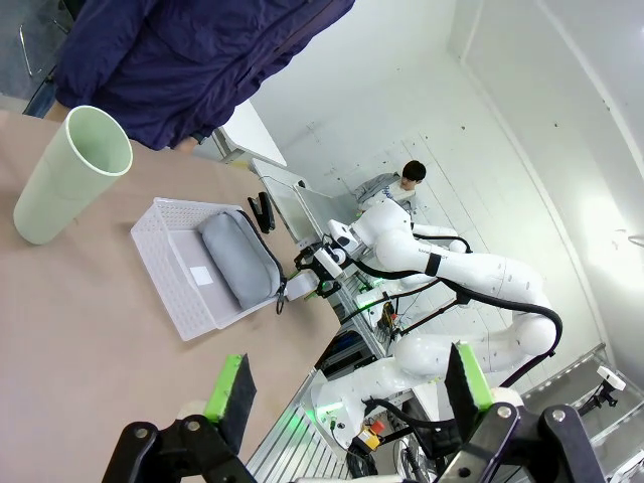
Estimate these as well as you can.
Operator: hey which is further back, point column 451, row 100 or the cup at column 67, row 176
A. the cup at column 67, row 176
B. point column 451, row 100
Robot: B.
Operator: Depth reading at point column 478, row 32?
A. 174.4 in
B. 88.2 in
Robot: B.
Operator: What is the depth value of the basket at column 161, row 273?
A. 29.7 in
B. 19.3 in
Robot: B.
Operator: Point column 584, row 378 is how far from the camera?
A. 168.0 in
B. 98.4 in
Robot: B.
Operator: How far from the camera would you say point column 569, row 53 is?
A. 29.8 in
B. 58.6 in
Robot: B.
